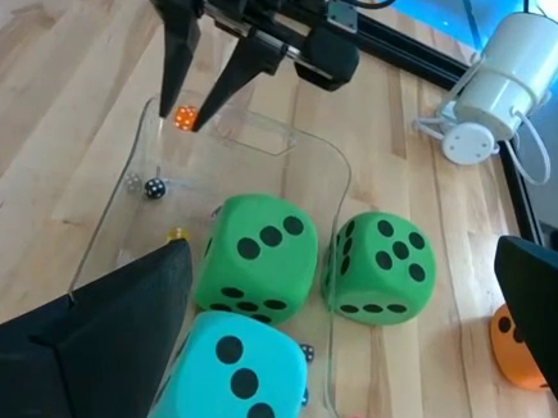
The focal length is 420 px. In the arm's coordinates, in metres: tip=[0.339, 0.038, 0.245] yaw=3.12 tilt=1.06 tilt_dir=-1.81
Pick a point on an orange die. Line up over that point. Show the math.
Orange die: at (516, 362)
Where the gripper would land: (221, 401)
Gap right in the image ≈ 0.300 m
Gap up in the image ≈ 0.070 m
Image right, in the arm's axes = (cos(yaw), sin(yaw)) = (cos(3.12), sin(3.12)) = (-1.000, 0.022)
Image up, in the arm's axes = (-sin(yaw), cos(yaw)) = (-0.022, -1.000)
Move = gap right · image right + gap up · image up = 0.300 · (-1.000, 0.022) + 0.070 · (-0.022, -1.000) = (-0.302, -0.063) m
Target = tip + move = (0.339, 0.038) + (-0.302, -0.063) = (0.037, -0.025) m
Distance to move = √((-0.302)² + (-0.063)²) = 0.309 m
Already lined up (within 0.02 m)? 0.309 ≥ 0.02, so no
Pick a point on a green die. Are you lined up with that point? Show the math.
Green die: at (254, 282)
Where the gripper would land: (221, 401)
Gap right in the image ≈ 0.012 m
Gap up in the image ≈ 0.076 m
Image right, in the arm's axes = (cos(yaw), sin(yaw)) = (cos(3.12), sin(3.12)) = (-1.000, 0.022)
Image up, in the arm's axes = (-sin(yaw), cos(yaw)) = (-0.022, -1.000)
Move = gap right · image right + gap up · image up = 0.012 · (-1.000, 0.022) + 0.076 · (-0.022, -1.000) = (-0.014, -0.076) m
Target = tip + move = (0.339, 0.038) + (-0.014, -0.076) = (0.325, -0.038) m
Distance to move = √((-0.014)² + (-0.076)²) = 0.077 m
Lined up (within 0.02 m)? 0.077 ≥ 0.02, so no
